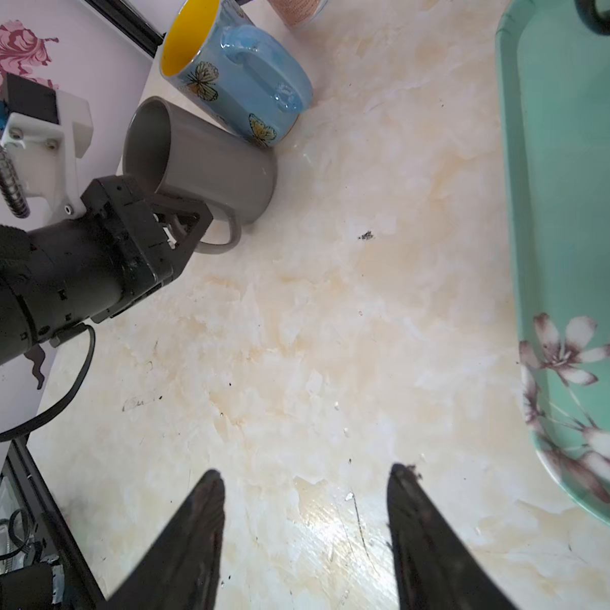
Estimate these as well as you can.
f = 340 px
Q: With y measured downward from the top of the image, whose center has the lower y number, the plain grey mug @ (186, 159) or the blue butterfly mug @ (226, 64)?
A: the blue butterfly mug
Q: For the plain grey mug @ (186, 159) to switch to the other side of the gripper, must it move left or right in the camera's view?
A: right
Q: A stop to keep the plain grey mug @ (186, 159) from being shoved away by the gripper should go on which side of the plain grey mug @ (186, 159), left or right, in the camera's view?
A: left
